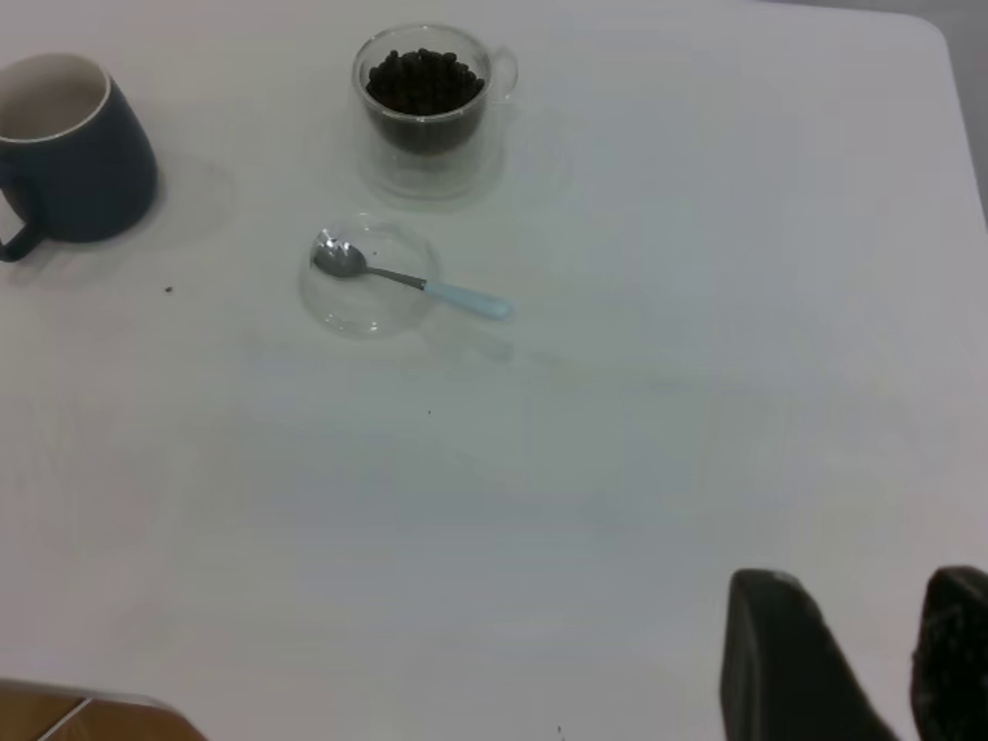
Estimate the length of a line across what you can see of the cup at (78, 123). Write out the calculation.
Physical size ≈ 10.9 cm
Edges: (78, 56), (78, 241)
Size in the image = 241 − 56 = 185 px
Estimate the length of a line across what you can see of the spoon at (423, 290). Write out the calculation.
Physical size ≈ 12.5 cm
Edges: (315, 248), (498, 319)
Size in the image = √((498 − 315)² + (319 − 248)²) = 196 px
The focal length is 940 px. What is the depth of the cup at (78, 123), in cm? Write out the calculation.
Distance from the camera = focal length × physical size ÷ size in the image = 940 × 10.9 ÷ 185 = 55.4 cm
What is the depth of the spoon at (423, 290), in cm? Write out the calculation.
Distance from the camera = focal length × physical size ÷ size in the image = 940 × 12.5 ÷ 196 = 59.9 cm
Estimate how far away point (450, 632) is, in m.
0.468
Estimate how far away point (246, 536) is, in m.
0.494
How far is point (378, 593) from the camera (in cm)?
47.8
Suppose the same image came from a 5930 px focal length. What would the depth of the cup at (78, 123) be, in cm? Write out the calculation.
Distance from the camera = focal length × physical size ÷ size in the image = 5930 × 10.9 ÷ 185 = 349.4 cm
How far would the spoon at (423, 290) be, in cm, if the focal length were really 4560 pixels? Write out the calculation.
Distance from the camera = focal length × physical size ÷ size in the image = 4560 × 12.5 ÷ 196 = 290.8 cm
